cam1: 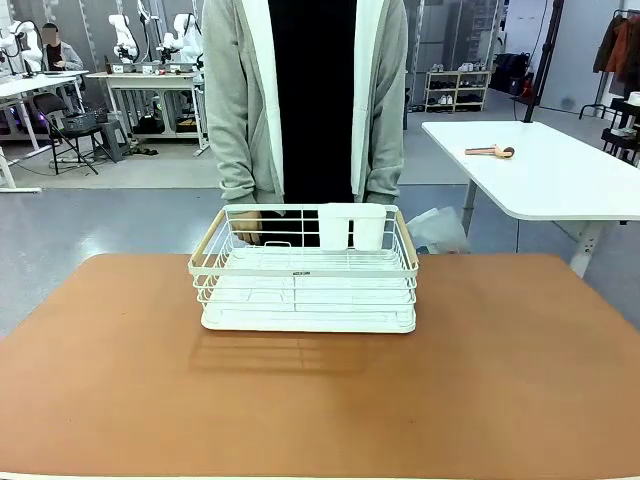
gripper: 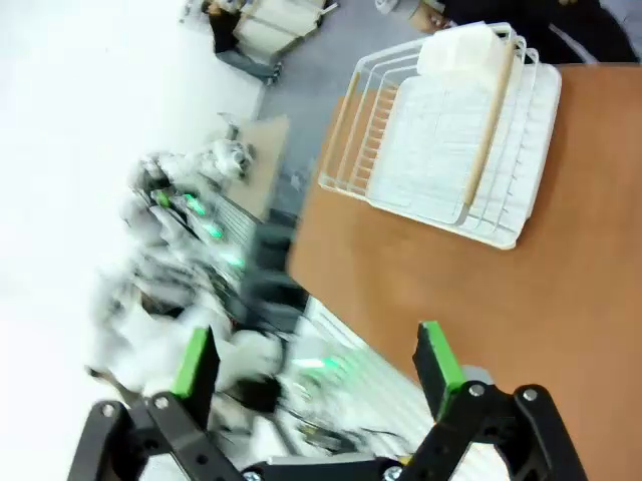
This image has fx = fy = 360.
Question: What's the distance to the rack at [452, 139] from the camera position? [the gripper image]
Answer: 2.1 feet

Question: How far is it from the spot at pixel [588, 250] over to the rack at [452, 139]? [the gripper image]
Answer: 1.1 feet

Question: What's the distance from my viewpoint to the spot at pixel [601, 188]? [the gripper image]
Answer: 1.3 feet

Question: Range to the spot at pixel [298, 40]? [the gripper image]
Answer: 12.0 feet

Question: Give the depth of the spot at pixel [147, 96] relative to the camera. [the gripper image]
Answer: 10.3 feet

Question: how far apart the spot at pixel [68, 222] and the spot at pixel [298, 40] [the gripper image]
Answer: 10.4 feet

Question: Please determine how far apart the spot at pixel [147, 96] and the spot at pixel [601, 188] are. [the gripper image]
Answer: 12.4 feet

